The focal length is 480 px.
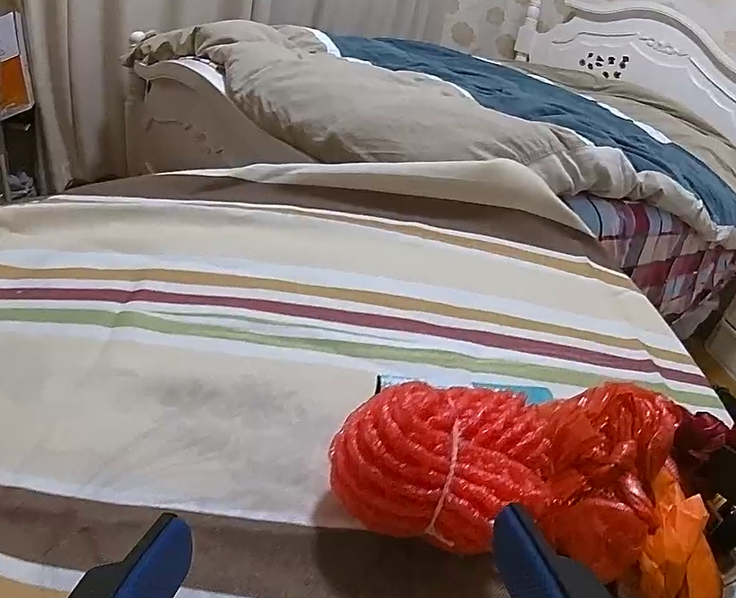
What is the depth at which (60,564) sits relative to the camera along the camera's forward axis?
11.4 centimetres

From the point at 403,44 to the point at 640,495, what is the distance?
6.172 ft

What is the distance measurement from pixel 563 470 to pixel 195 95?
3.315 ft

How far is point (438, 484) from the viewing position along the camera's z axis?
0.127m

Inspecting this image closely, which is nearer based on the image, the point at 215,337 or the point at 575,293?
the point at 215,337

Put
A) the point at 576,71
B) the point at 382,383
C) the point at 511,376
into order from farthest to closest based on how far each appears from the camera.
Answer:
the point at 576,71 → the point at 511,376 → the point at 382,383

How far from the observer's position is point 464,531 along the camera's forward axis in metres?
0.127

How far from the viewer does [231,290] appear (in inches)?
9.79

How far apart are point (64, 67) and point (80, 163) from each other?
0.407 metres

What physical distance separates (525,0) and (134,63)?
2067 millimetres

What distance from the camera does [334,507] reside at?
0.511 ft

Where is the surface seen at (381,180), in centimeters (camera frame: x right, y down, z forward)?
(1.1, -9.1, 36.1)

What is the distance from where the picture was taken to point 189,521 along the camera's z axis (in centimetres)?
14.0

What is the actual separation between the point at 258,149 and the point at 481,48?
230.8 centimetres

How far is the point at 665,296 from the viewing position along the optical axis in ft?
3.143

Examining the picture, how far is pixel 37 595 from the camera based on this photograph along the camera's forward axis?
0.103m

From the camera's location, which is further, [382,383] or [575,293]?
[575,293]

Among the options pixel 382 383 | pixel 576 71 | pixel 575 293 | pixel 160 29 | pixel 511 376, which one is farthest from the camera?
pixel 576 71

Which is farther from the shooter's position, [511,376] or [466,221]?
[466,221]

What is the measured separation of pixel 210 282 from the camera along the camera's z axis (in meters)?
0.252

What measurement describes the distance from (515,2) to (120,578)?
2.904m

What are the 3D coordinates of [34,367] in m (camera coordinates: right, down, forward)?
(-0.152, 0.025, 0.180)

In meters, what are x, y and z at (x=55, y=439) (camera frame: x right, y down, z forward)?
(-0.122, 0.050, 0.153)
